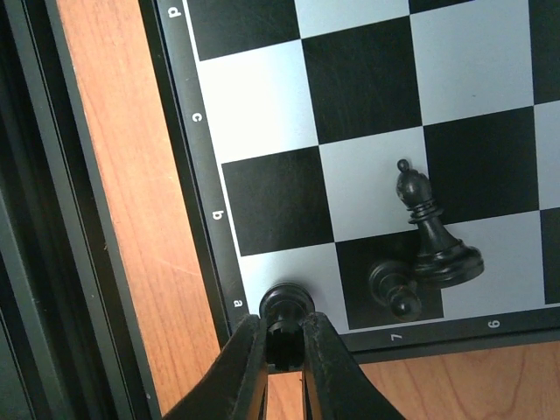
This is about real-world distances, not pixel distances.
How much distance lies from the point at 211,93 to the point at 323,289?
0.238 ft

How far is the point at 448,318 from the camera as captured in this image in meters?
0.113

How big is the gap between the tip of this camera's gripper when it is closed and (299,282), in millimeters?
22

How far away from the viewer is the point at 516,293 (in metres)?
0.109

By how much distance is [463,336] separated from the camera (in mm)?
113

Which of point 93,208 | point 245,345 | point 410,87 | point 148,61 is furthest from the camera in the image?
point 93,208

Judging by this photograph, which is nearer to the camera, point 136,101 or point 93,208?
point 136,101

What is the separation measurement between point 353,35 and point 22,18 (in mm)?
128

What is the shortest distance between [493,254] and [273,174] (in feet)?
0.242

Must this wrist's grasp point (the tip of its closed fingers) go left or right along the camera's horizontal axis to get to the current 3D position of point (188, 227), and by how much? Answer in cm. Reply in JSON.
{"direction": "left", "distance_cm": 3.6}

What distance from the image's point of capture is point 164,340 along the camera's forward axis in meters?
0.141

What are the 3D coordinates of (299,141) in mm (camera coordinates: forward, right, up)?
(106, 6, 21)

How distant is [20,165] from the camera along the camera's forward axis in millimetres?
137

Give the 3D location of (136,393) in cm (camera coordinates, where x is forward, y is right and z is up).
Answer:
(16.5, -7.0, -8.9)

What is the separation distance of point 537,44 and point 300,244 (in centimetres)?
8.9

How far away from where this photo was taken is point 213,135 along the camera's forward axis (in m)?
0.108

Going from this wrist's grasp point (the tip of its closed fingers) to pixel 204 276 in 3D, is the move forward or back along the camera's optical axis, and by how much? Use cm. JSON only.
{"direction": "forward", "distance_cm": 2.2}

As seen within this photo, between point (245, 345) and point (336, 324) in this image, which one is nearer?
point (245, 345)

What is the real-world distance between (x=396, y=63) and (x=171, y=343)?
13.2 cm

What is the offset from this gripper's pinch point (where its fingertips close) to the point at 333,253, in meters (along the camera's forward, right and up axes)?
(0.016, 0.016, 0.020)

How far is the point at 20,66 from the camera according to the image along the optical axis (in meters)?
0.134

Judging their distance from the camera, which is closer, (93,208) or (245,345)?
(245,345)

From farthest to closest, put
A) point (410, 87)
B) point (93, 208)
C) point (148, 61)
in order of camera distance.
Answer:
point (93, 208), point (148, 61), point (410, 87)

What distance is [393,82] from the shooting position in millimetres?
100

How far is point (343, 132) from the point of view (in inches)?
4.11

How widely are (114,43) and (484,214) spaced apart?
13.7cm

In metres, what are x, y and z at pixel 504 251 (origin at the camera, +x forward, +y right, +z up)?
(0.107, 0.070, -0.013)
